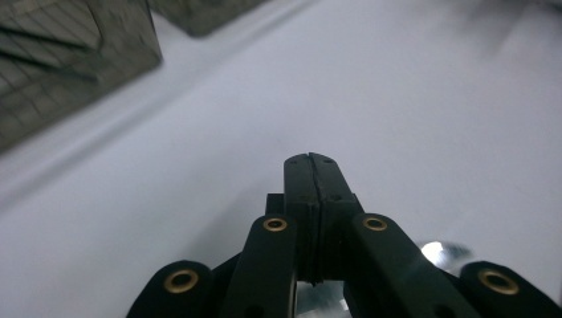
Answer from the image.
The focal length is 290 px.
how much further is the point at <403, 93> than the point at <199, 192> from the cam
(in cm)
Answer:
5.8
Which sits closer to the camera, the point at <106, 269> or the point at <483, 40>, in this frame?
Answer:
point at <106, 269>
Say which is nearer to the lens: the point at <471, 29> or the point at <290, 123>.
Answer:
point at <290, 123>
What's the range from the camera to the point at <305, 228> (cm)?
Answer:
7.6
